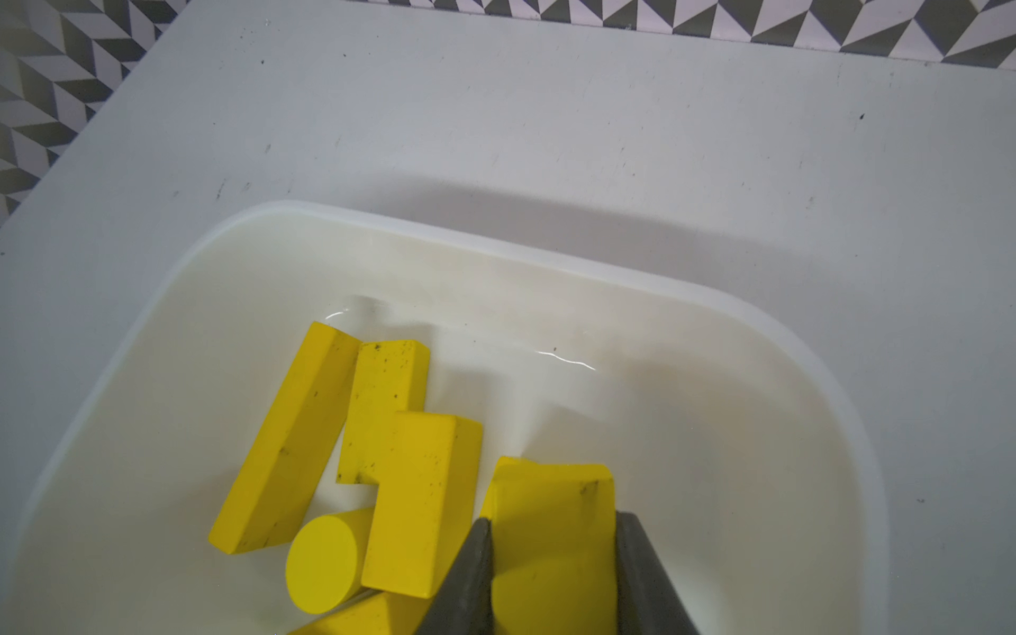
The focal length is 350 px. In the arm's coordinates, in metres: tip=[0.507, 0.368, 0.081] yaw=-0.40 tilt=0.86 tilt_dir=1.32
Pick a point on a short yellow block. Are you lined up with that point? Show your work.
Short yellow block: pixel (555, 489)
Where the gripper would land, going straight down: (547, 534)
Offset right in the image ≈ 0.004 m
Offset up in the image ≈ 0.010 m
Image right, in the arm's axes = (cos(yaw), sin(yaw)) = (cos(-0.40), sin(-0.40)) = (0.921, -0.389)
Image up, in the arm's axes = (-sin(yaw), cos(yaw)) = (0.389, 0.921)
Move = offset right * image right + offset up * image up = 0.004 * (0.921, -0.389) + 0.010 * (0.389, 0.921) = (0.008, 0.008) m
Target = tip + move = (0.507, 0.368) + (0.008, 0.008) = (0.515, 0.376) m
Distance to move = sqrt(0.008^2 + 0.008^2) = 0.011 m
Lined up (within 0.02 m)? 0.011 < 0.02, so yes
